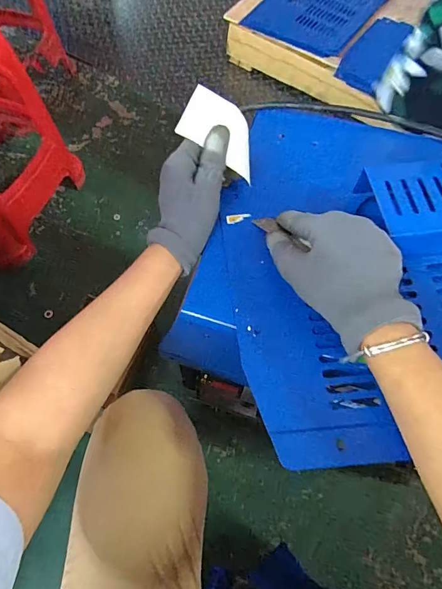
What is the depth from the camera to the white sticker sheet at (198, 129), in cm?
39.0
